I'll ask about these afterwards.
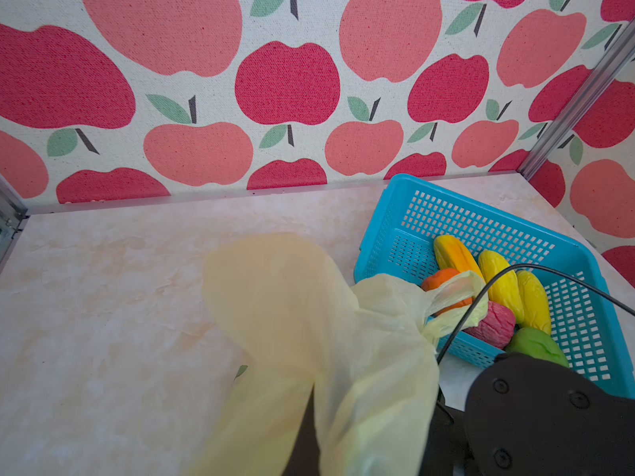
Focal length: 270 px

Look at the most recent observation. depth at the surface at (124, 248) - 46.2 cm
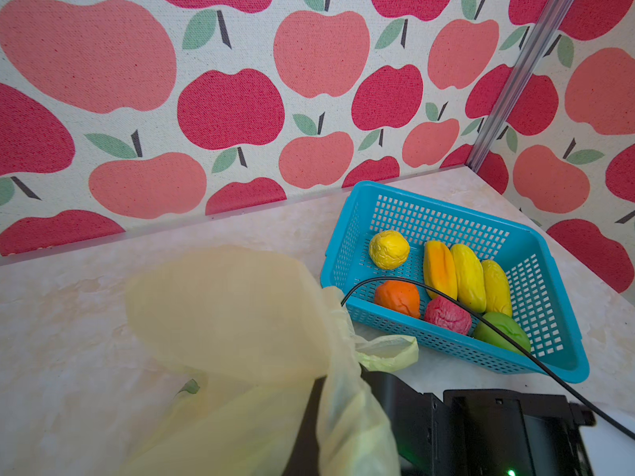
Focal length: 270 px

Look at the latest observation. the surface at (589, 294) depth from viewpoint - 51.7 cm
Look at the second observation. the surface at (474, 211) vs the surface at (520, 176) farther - the surface at (520, 176)
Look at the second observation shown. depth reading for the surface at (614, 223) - 55.3 cm
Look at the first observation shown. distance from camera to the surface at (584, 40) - 52.1 cm
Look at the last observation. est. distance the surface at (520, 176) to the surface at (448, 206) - 40.4 cm
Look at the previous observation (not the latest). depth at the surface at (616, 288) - 51.6 cm
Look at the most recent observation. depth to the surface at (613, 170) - 53.5 cm
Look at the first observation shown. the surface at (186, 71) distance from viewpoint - 41.6 cm
